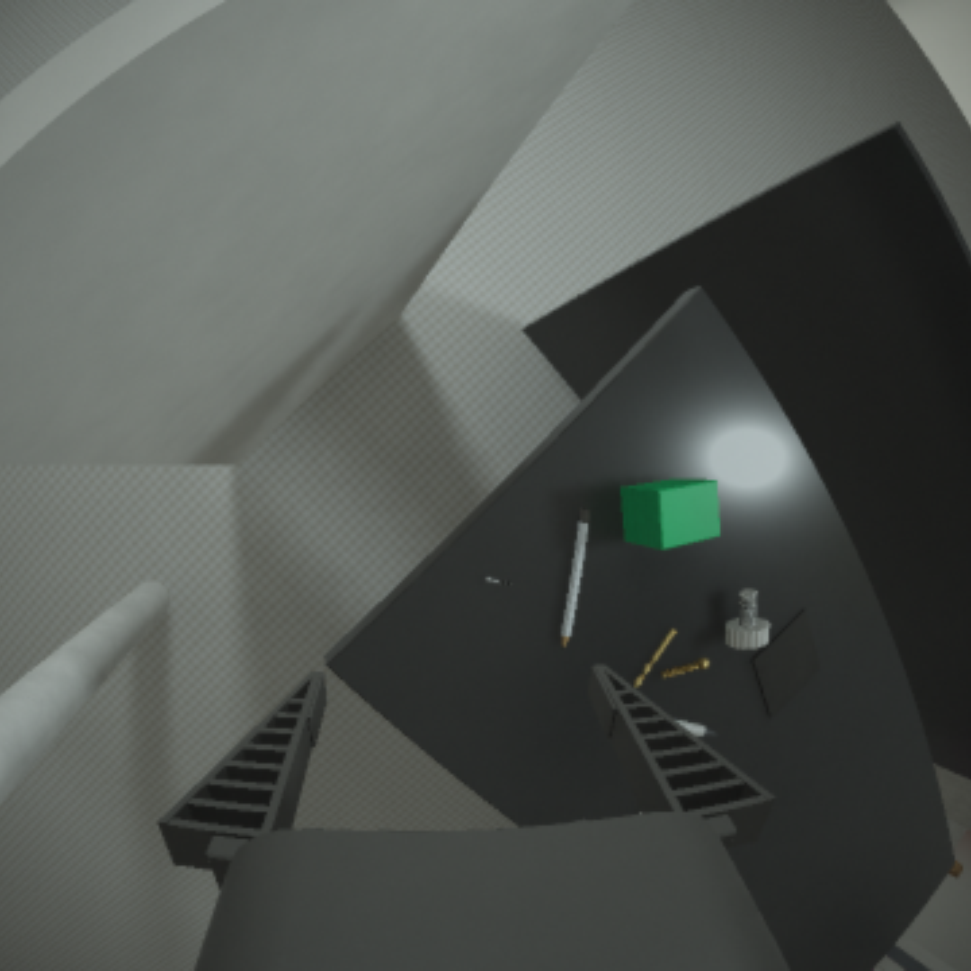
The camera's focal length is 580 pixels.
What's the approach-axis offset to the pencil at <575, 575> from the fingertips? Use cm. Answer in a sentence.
To be level with the pencil at <575, 575>, the gripper must still advance 31.9 cm.
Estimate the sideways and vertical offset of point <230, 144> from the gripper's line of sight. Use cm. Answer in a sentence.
To point right at point <230, 144>, I need to shift 8.2 cm left and 17.5 cm up.
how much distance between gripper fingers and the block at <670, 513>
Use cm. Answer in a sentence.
The gap between the jaw tips and the block at <670, 513> is about 35.1 cm.
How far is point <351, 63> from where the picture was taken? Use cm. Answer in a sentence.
From the lens, point <351, 63> is about 18.7 cm away.
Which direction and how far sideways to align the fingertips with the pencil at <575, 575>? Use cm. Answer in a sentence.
To be in line with the pencil at <575, 575>, the fingertips should slide 12.6 cm right.
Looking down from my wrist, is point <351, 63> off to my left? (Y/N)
Y
